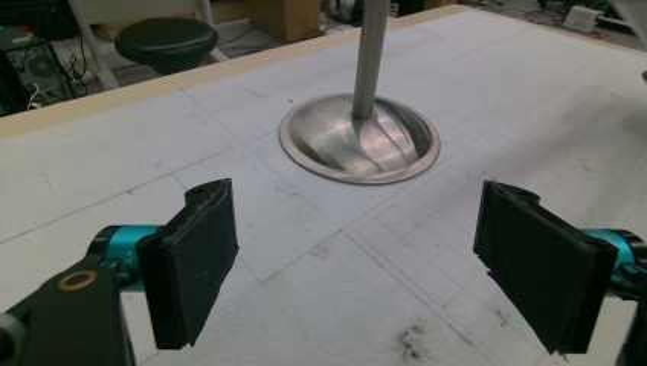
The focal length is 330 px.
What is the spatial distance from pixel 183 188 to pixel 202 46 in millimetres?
947

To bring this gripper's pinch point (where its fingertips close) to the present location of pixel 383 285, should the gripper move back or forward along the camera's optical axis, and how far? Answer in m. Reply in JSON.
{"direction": "forward", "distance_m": 0.083}

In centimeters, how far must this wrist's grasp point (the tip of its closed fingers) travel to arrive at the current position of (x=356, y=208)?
13.1

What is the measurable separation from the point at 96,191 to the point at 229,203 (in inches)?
7.99

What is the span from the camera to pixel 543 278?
0.07 m

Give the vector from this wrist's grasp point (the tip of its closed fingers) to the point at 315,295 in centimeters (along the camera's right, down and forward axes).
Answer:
(-1.5, 5.7, 7.6)

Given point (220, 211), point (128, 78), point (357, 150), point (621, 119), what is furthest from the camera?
point (128, 78)

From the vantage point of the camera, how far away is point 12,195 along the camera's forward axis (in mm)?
235

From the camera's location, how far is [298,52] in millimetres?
470

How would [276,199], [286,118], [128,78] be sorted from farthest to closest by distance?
[128,78] → [286,118] → [276,199]

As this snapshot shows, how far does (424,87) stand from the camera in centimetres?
40.4

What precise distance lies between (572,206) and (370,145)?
167mm

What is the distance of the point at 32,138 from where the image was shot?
289 mm

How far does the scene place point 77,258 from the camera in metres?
0.20

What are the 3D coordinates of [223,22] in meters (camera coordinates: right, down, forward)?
(-0.701, -1.128, 2.305)

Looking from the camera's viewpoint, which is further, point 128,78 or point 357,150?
point 128,78

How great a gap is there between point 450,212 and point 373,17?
159mm

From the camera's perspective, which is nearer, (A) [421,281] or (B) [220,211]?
(B) [220,211]

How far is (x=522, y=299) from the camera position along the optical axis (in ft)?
0.26

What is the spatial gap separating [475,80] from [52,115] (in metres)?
0.48

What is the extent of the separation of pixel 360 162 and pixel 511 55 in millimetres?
384

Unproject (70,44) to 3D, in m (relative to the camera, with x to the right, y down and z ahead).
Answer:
(-1.436, -0.786, 1.865)

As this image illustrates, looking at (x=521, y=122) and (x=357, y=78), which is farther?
(x=521, y=122)

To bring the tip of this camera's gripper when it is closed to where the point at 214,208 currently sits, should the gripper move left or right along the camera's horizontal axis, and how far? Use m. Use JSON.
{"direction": "left", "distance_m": 0.038}

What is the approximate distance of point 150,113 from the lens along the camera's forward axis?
0.33 metres

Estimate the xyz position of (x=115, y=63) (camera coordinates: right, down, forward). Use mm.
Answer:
(-1045, -602, 1647)

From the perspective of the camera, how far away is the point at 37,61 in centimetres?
122.6
